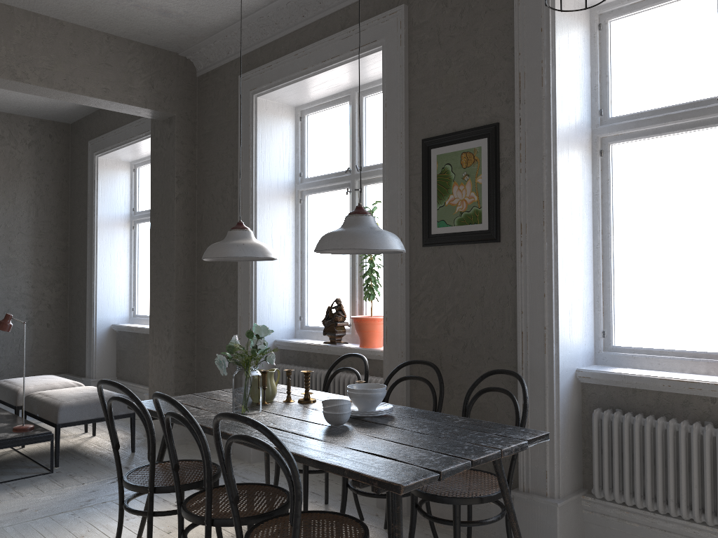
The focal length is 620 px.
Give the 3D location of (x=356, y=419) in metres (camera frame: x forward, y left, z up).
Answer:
(2.72, 0.13, -0.66)

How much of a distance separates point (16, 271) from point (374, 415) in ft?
19.9

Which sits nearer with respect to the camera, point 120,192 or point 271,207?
point 271,207

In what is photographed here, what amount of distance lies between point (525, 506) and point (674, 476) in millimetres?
693

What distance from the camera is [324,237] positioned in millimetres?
2473

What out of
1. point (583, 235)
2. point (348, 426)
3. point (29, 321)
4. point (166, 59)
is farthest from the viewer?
point (29, 321)

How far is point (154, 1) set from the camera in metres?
4.32

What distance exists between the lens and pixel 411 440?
236cm

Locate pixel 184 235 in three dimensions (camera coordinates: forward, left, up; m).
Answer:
(5.27, 1.71, 0.28)

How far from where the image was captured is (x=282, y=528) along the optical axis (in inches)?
88.3

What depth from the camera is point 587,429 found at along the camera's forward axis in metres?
3.07

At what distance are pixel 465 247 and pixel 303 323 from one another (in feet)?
6.55

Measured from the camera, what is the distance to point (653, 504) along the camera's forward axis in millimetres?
2761

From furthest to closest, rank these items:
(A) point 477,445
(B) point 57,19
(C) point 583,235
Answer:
(B) point 57,19
(C) point 583,235
(A) point 477,445

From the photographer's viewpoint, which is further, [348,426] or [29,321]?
[29,321]

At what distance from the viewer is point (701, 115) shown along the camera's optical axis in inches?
113

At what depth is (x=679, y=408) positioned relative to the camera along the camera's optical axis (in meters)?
2.77

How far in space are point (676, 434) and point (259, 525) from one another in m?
1.80

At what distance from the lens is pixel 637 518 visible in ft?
9.33

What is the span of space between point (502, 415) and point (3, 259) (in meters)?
6.26

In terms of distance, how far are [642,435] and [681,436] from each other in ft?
0.64

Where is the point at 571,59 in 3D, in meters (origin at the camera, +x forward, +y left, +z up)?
(3.10, -0.93, 1.05)

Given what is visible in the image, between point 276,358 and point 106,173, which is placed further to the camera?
point 106,173
